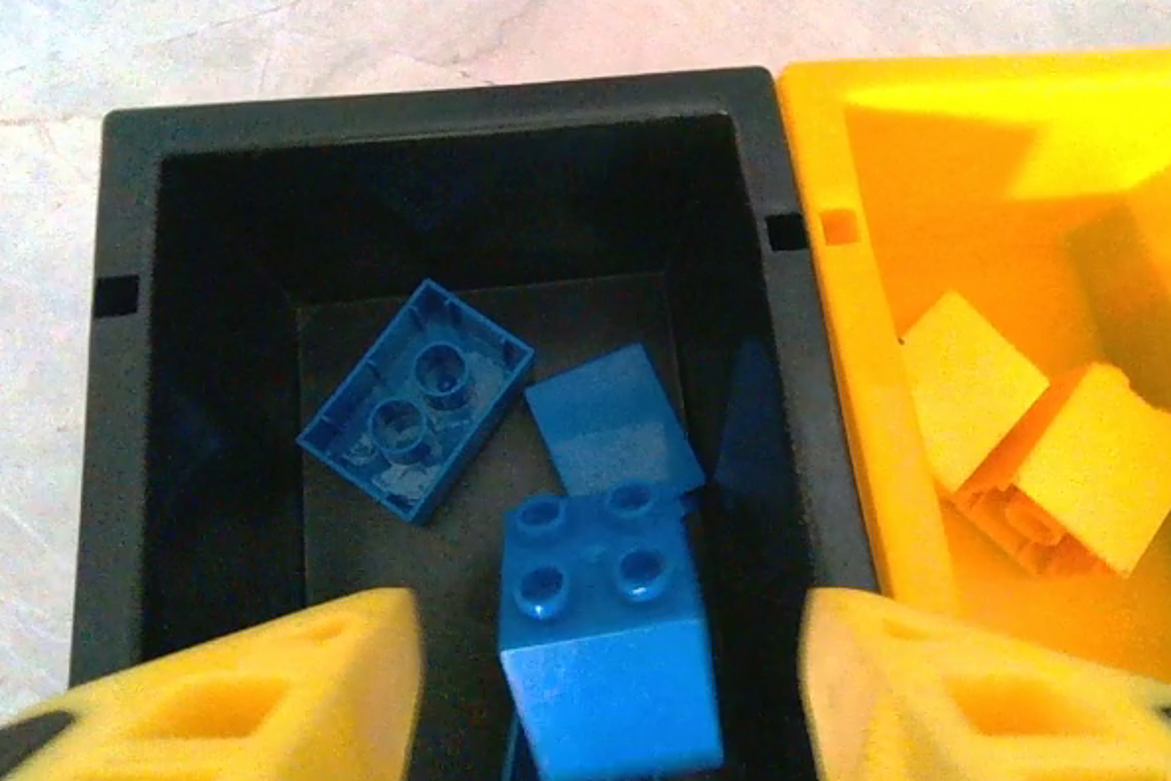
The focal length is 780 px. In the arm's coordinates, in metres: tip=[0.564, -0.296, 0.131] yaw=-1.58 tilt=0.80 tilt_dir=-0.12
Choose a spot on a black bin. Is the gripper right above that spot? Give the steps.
Black bin: at (123, 454)
Going straight down, the gripper lands at: (566, 625)
Error right in the image ≈ -0.071 m
Error up in the image ≈ 0.025 m
Image right, in the arm's axes = (cos(yaw), sin(yaw)) = (cos(-1.58), sin(-1.58)) = (-0.009, -1.000)
Image up, in the arm's axes = (-sin(yaw), cos(yaw)) = (1.000, -0.009)
Move = error right × image right + error up × image up = -0.071 × (-0.009, -1.000) + 0.025 × (1.000, -0.009) = (0.026, 0.071) m
Goal = tip + move = (0.564, -0.296) + (0.026, 0.071) = (0.590, -0.225) m
Length of the move = √(0.026² + 0.071²) = 0.076 m
Lined up (within 0.02 m)? 0.076 ≥ 0.02, so no
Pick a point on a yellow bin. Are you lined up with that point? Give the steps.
Yellow bin: at (856, 259)
Going straight down, the gripper lands at: (566, 625)
Error right in the image ≈ 0.045 m
Error up in the image ≈ 0.060 m
Image right, in the arm's axes = (cos(yaw), sin(yaw)) = (cos(-1.58), sin(-1.58)) = (-0.009, -1.000)
Image up, in the arm's axes = (-sin(yaw), cos(yaw)) = (1.000, -0.009)
Move = error right × image right + error up × image up = 0.045 × (-0.009, -1.000) + 0.060 × (1.000, -0.009) = (0.060, -0.046) m
Goal = tip + move = (0.564, -0.296) + (0.060, -0.046) = (0.624, -0.342) m
Length of the move = √(0.060² + (-0.046)²) = 0.076 m
Lined up (within 0.02 m)? 0.076 ≥ 0.02, so no
